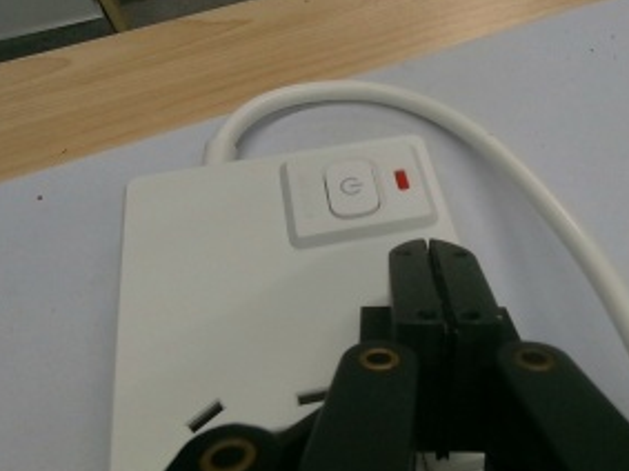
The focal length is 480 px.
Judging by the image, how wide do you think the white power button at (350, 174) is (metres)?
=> Maybe 0.013 metres.
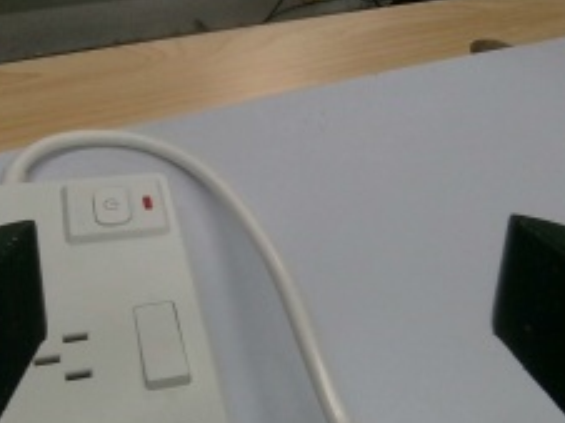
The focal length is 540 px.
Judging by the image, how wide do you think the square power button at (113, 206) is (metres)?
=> Maybe 0.037 metres.
